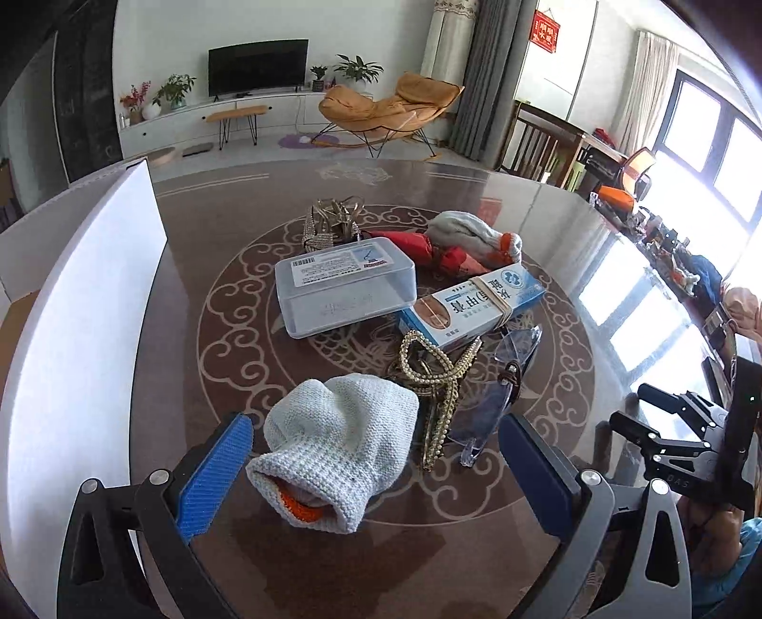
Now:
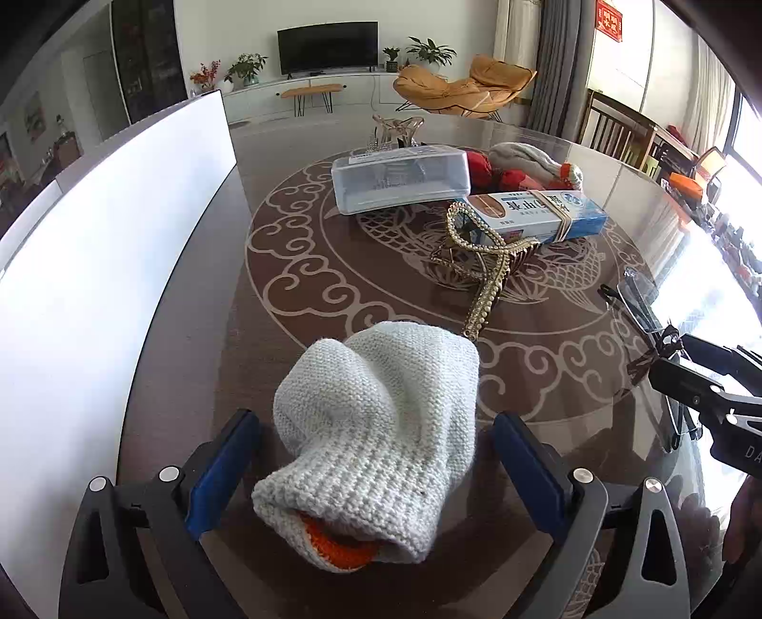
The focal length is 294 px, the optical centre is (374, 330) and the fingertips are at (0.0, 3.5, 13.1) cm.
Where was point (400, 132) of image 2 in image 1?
[339, 216]
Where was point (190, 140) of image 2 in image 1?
[123, 230]
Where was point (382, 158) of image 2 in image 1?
[326, 272]
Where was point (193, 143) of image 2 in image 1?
[125, 233]
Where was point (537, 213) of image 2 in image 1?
[480, 311]
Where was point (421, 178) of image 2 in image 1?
[369, 297]
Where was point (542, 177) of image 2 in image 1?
[481, 251]
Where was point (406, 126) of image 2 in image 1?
[345, 208]
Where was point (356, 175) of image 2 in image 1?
[304, 303]
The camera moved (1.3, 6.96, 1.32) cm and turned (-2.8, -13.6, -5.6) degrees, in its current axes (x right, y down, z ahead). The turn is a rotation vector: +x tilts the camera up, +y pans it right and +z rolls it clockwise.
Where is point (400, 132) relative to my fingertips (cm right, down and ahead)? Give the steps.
In image 1: (339, 216)
Lens distortion: too large to triangulate
Estimated depth: about 20.7 cm
Right of the camera: about 2.2 cm
Down from the camera: about -16.8 cm
Offset = (right, down, depth) - fingertips = (2.2, -16.8, 20.7) - (0.0, 3.5, 13.1) = (2.2, -20.3, 7.6) cm
Would the fingertips close on that exact spot? no
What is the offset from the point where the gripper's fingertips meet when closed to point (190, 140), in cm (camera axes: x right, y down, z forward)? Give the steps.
In image 1: (123, 230)
Lens distortion: too large to triangulate
Estimated depth: about 17.9 cm
Right of the camera: about -16.1 cm
Down from the camera: about -16.7 cm
Offset = (right, down, depth) - fingertips = (-16.1, -16.7, 17.9) - (0.0, 3.5, 13.1) = (-16.1, -20.2, 4.8) cm
Would the fingertips close on that exact spot? no
